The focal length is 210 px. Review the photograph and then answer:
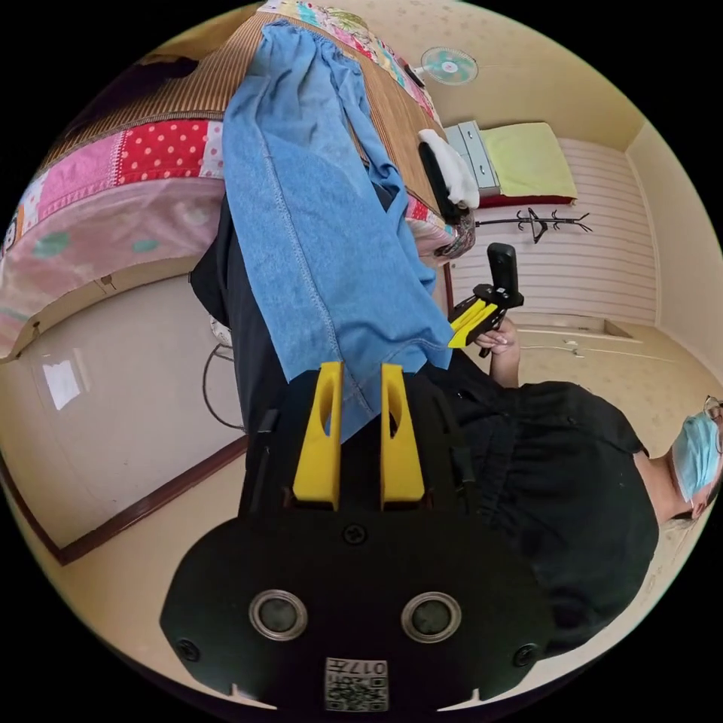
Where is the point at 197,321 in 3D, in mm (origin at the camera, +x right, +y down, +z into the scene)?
(-599, -172, 598)

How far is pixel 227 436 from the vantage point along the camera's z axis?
74.3 cm

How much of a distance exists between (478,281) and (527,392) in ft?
7.953

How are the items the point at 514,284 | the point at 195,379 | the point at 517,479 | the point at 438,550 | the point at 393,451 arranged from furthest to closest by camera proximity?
the point at 195,379 > the point at 514,284 > the point at 517,479 > the point at 393,451 > the point at 438,550

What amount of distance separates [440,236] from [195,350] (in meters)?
1.045

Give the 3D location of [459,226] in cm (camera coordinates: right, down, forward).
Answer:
(43.5, -67.7, 81.4)

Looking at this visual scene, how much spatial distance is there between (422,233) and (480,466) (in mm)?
729

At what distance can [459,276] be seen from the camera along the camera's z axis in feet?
7.578

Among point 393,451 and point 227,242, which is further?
point 227,242

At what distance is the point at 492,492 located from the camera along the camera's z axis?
18.6cm

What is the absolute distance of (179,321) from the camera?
21.45 inches

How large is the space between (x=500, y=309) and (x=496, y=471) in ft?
0.748

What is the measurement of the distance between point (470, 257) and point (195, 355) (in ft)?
8.699

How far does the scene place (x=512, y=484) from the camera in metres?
0.180

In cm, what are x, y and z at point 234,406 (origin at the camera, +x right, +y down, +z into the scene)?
(-54.2, 14.9, 76.4)

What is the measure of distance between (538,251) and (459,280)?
3.355 ft

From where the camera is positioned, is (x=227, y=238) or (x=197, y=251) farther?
(x=197, y=251)

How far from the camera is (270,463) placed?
0.223ft

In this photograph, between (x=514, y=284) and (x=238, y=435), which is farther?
(x=238, y=435)

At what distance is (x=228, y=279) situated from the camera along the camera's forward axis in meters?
0.228

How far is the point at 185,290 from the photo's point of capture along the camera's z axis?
54.0 centimetres

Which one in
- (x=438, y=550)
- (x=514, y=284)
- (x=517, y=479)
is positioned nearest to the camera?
(x=438, y=550)

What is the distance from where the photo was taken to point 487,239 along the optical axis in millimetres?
1845
